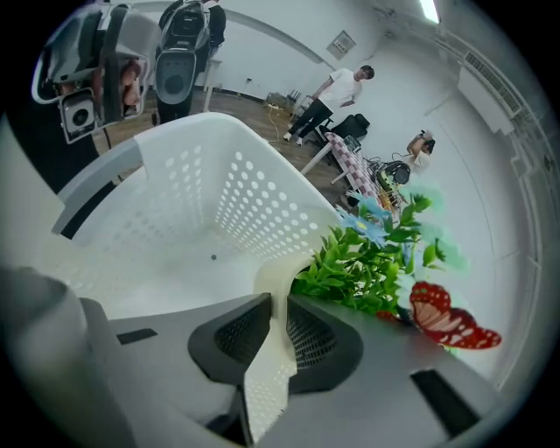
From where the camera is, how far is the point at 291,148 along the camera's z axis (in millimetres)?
2023

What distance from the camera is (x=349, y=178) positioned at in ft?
8.22

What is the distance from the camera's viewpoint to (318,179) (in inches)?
89.15

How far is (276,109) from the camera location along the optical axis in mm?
2152

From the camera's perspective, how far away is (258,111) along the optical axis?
204.7 centimetres

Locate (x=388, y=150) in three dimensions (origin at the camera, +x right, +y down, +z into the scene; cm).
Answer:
(193.4, -135.2, 174.7)

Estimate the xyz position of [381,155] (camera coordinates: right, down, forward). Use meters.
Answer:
(1.846, -1.311, 1.881)

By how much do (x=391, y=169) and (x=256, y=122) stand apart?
2.14m

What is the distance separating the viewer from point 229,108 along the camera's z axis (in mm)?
1705

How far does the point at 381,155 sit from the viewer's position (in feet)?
6.13

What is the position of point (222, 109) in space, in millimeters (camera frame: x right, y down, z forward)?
(-931, -1902, 1613)

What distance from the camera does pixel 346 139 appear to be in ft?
3.65

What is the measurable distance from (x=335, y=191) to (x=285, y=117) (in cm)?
193.8

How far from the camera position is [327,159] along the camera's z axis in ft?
8.89

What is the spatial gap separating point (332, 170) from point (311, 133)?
99.7 centimetres
